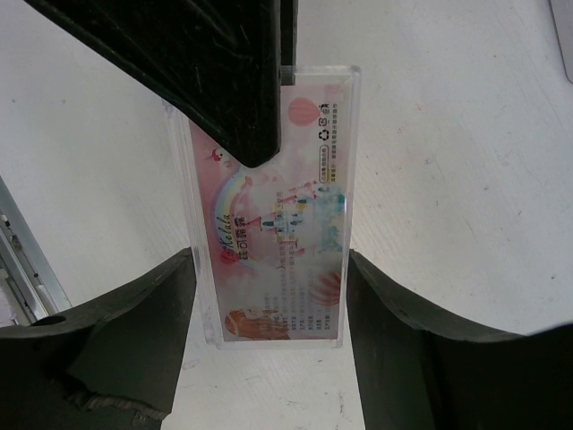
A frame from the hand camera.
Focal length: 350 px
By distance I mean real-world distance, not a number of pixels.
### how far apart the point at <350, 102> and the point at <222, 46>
approx. 0.042 m

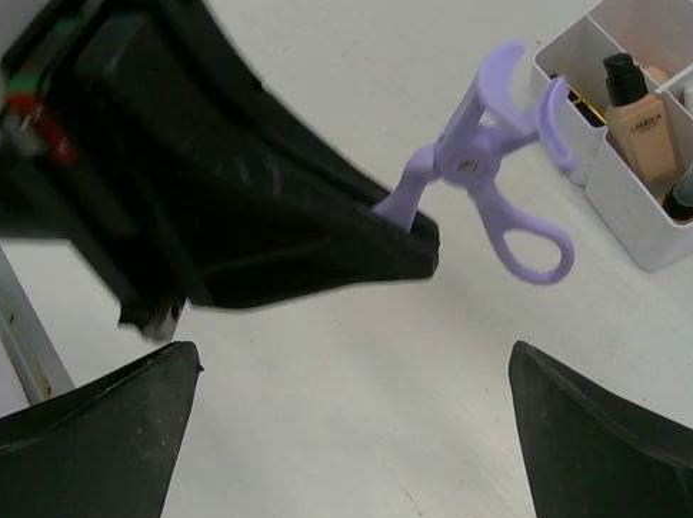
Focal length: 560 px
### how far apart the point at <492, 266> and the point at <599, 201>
approx. 0.101 m

